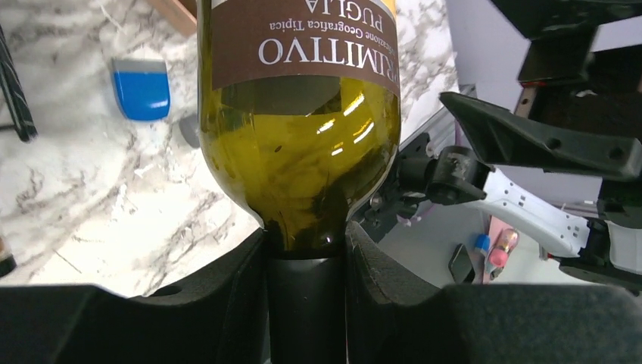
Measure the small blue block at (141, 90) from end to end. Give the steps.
True size ~ 5.1 cm
Edges: (141, 61), (141, 120)
Size in the image = 120 - 61 = 59 px
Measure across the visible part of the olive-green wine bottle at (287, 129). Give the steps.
True size ~ 6.4 cm
Edges: (201, 129), (399, 129)
Size in the image = 399 - 201 = 198 px
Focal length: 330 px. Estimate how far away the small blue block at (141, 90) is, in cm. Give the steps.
Distance = focal length * true size / size in the image = 330 * 5.1 / 59 = 28.5 cm
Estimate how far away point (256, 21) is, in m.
0.09
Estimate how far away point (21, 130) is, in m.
0.25
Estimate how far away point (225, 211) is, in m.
0.38
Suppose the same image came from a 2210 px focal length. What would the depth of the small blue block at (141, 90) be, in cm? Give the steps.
Distance = focal length * true size / size in the image = 2210 * 5.1 / 59 = 191.0 cm
